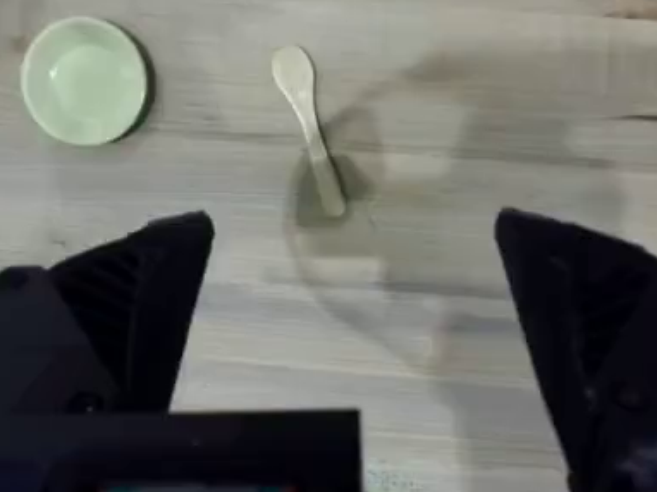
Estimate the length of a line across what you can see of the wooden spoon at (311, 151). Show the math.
Real span ≈ 10.8 cm
Endpoints: (287, 46), (326, 214)
Apparent span = √((326 - 287)² + (214 - 46)²) = 172 px
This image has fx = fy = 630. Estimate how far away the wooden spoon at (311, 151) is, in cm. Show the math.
Depth = focal length · real span / apparent span = 630 · 10.8 / 172 = 39.6 cm
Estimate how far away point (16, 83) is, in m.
0.40
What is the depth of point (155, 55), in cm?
39.7
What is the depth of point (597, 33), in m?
0.38
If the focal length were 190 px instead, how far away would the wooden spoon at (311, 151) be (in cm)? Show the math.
Depth = focal length · real span / apparent span = 190 · 10.8 / 172 = 11.9 cm
